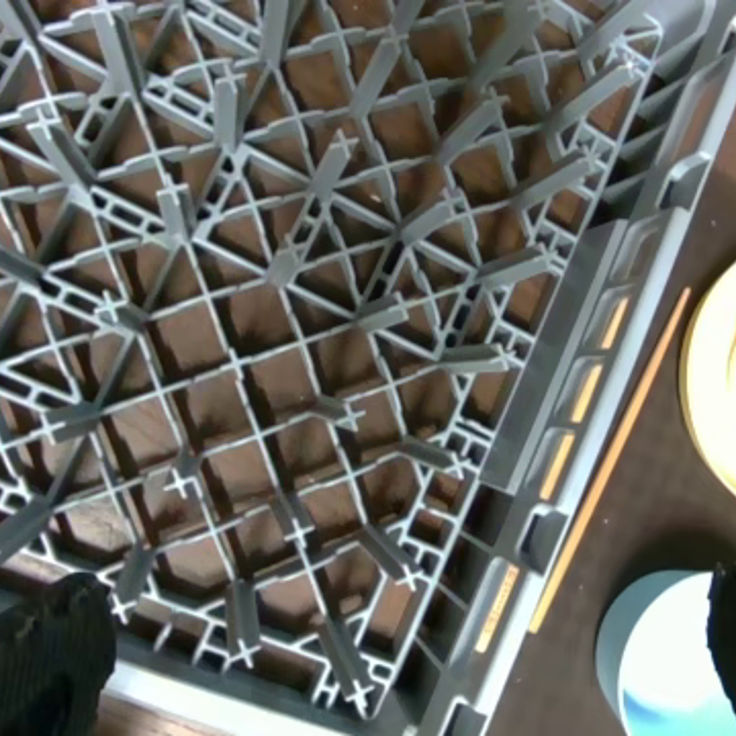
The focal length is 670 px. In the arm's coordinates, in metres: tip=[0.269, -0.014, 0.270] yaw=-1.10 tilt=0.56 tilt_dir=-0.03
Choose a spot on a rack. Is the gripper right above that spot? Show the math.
Rack: at (258, 307)
Where the gripper would land: (254, 445)
Error right in the picture ≈ 0.002 m
Error up in the picture ≈ 0.074 m
Picture right, in the arm's axes = (cos(yaw), sin(yaw)) = (cos(-1.10), sin(-1.10)) = (0.454, -0.891)
Picture up, in the arm's axes = (-sin(yaw), cos(yaw)) = (0.891, 0.454)
Move = error right × picture right + error up × picture up = 0.002 × (0.454, -0.891) + 0.074 × (0.891, 0.454) = (0.067, 0.032) m
Target = tip + move = (0.269, -0.014) + (0.067, 0.032) = (0.336, 0.018) m
Length of the move = √(0.067² + 0.032²) = 0.074 m
Lined up (within 0.02 m)? 0.074 ≥ 0.02, so no
